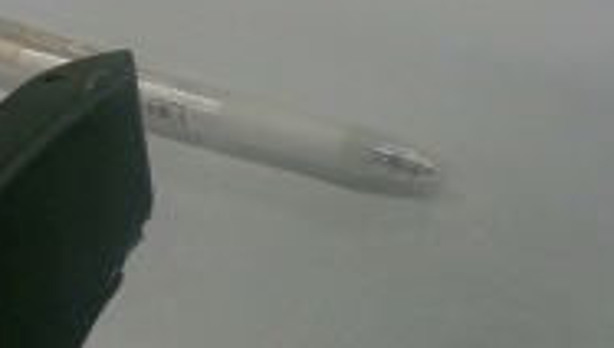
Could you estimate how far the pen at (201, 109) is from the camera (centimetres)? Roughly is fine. 18 centimetres
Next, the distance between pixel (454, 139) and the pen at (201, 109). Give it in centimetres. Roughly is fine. 6 centimetres
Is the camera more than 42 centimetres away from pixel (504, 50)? no
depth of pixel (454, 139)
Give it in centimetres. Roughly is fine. 17 centimetres
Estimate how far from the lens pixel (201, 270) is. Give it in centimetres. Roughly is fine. 16 centimetres
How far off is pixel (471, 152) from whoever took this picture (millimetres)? 171 millimetres
